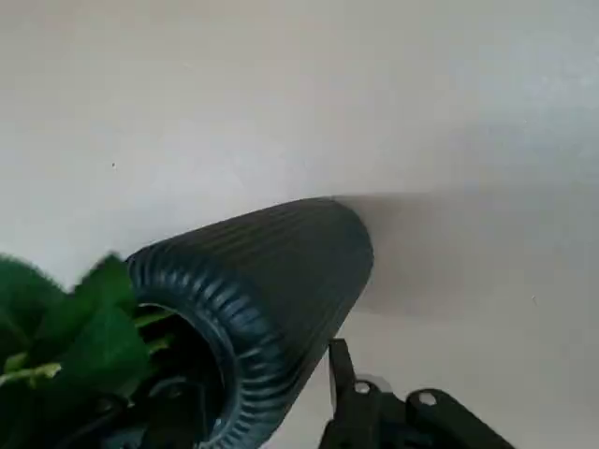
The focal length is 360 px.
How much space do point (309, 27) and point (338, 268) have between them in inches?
7.76

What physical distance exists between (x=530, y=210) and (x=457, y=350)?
12.0 cm

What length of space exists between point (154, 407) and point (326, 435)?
0.051m

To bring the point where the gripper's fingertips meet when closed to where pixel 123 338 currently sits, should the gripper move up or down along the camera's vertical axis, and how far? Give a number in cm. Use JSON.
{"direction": "up", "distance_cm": 2.1}

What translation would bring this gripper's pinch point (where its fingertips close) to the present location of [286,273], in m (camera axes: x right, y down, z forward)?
(0.003, -0.034, 0.002)

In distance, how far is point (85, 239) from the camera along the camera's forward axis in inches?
16.77

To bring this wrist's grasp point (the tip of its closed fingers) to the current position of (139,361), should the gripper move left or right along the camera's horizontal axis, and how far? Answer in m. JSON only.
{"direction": "left", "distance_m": 0.041}

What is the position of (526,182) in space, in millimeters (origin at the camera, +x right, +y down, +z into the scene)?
(156, -30, 248)

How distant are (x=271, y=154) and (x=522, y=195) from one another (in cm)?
19.6

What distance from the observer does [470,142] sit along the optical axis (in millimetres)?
257

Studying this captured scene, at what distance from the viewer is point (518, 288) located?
26.1 cm

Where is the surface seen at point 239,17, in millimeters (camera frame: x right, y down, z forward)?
(-52, -178, 306)

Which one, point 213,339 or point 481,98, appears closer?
point 213,339

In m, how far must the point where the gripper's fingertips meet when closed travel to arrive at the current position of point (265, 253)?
0.043

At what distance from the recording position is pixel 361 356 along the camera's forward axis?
317mm

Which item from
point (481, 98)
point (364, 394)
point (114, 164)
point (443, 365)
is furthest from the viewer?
point (114, 164)

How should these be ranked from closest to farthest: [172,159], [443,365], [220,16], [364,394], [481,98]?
[364,394] < [481,98] < [443,365] < [220,16] < [172,159]

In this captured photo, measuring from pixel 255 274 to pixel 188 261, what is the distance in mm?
25

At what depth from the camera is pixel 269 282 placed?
14.2 centimetres

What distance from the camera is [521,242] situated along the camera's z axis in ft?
0.838

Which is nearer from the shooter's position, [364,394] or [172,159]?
[364,394]

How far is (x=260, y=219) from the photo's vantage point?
0.200 meters

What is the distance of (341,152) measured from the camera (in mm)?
293

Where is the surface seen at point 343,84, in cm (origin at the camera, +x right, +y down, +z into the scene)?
(3.3, -11.1, 28.3)

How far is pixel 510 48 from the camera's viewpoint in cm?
23.9

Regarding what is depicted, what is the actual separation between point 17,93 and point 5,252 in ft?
0.708

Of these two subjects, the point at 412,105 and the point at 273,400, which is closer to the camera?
the point at 273,400
